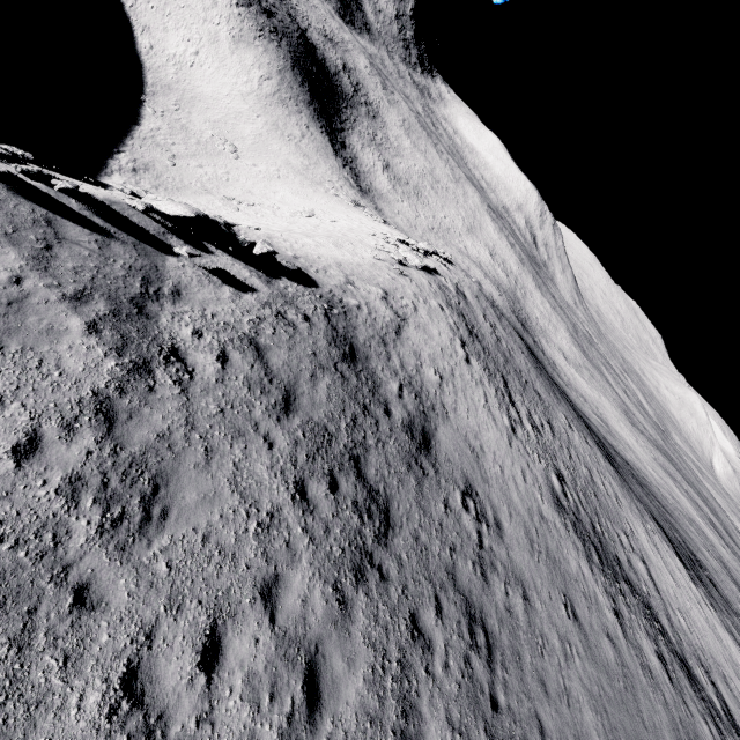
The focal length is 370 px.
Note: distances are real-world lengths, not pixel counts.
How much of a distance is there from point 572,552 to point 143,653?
698 inches

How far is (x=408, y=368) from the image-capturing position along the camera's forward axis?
1571 centimetres

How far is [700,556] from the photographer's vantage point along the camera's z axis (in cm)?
4166

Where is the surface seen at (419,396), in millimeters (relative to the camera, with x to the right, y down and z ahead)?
(1986, 1051, 14953)

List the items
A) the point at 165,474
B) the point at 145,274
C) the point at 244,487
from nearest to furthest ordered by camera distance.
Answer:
the point at 165,474
the point at 244,487
the point at 145,274

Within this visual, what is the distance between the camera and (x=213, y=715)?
5.24 metres

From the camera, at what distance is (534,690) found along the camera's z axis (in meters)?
10.1

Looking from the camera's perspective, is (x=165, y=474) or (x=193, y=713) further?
(x=165, y=474)

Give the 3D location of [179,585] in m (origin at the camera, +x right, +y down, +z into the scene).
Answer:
(-2.99, 3.39, 5.82)

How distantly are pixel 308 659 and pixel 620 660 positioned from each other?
48.3 feet

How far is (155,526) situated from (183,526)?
437 millimetres

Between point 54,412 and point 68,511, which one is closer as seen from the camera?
point 68,511

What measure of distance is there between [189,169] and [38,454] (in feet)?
168

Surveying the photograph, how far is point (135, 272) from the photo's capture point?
30.6 ft

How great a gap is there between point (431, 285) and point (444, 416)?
549 inches

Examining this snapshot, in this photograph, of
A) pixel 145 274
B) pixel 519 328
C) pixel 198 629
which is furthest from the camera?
pixel 519 328

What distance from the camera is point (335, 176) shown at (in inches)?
2475

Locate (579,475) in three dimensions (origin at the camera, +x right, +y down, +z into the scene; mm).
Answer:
(13905, 7010, 24516)

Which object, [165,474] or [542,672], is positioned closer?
[165,474]

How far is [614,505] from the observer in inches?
1040

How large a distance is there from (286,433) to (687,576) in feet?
125

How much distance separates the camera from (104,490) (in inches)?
229

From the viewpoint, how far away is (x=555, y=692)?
35.0 feet
